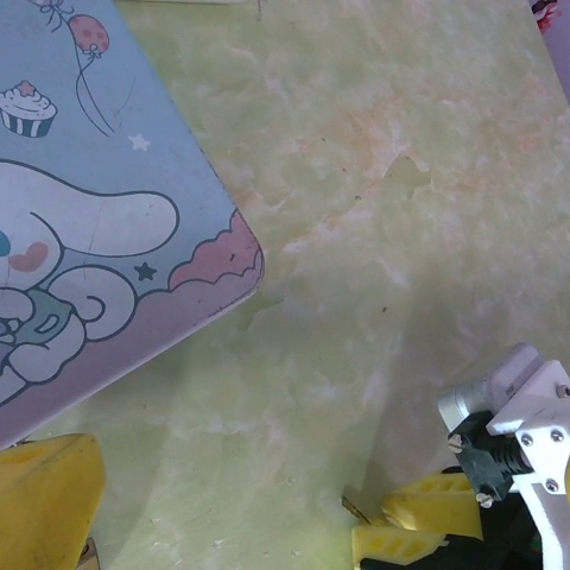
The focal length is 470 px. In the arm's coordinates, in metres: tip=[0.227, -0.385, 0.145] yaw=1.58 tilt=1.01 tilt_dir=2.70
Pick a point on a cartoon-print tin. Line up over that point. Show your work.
Cartoon-print tin: at (67, 236)
Where the gripper would land: (161, 442)
Gap right in the image ≈ -0.053 m
Gap up in the image ≈ 0.050 m
Image right, in the arm's axes = (cos(yaw), sin(yaw)) = (cos(1.58), sin(1.58)) = (-0.009, 1.000)
Image up, in the arm's axes = (-sin(yaw), cos(yaw)) = (-1.000, -0.009)
Move = gap right · image right + gap up · image up = -0.053 · (-0.009, 1.000) + 0.050 · (-1.000, -0.009) = (-0.050, -0.053) m
Target = tip + move = (0.227, -0.385) + (-0.050, -0.053) = (0.177, -0.438) m
Length of the move = √((-0.050)² + (-0.053)²) = 0.073 m
Lined up already (within 0.02 m)? 0.073 ≥ 0.02, so no
